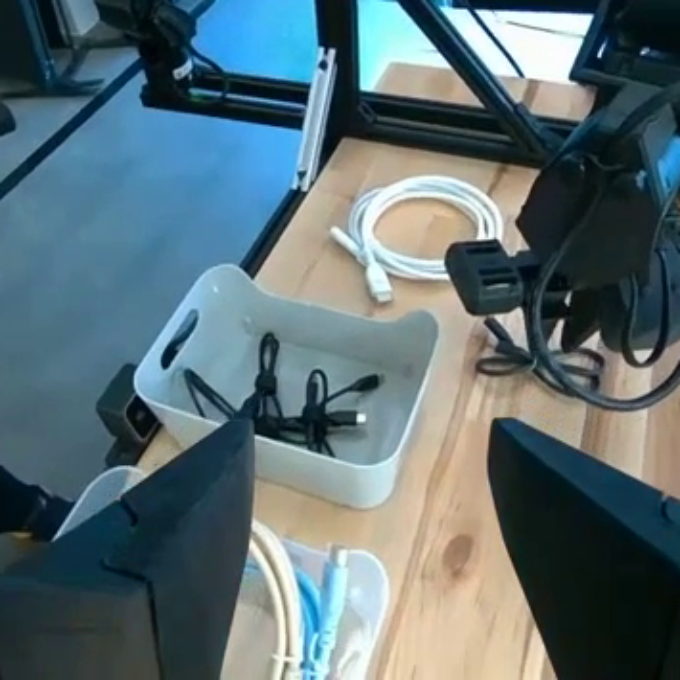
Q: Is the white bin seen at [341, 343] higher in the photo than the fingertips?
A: yes
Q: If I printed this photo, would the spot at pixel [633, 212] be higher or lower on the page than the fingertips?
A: higher
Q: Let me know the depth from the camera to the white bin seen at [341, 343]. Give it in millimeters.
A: roughly 521 mm
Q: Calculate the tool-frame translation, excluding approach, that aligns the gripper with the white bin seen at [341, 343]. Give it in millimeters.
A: right by 5 mm and down by 133 mm
